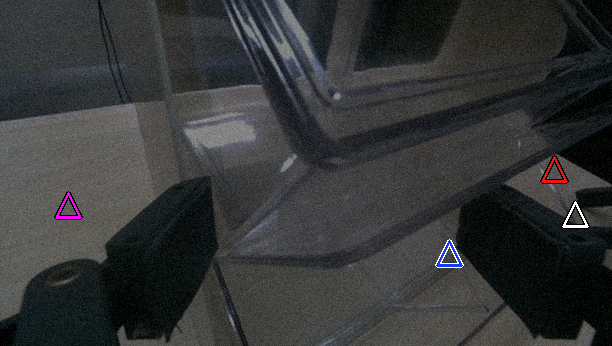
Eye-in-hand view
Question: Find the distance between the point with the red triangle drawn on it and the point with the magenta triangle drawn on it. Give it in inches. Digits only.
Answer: 23.8

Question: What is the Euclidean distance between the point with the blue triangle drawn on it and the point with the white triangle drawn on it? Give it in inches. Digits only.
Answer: 9.0

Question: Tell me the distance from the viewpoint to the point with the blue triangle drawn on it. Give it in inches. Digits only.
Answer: 11.7

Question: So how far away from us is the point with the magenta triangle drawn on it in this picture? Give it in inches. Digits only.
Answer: 10.7

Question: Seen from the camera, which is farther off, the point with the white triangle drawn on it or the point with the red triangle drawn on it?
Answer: point with the red triangle drawn on it

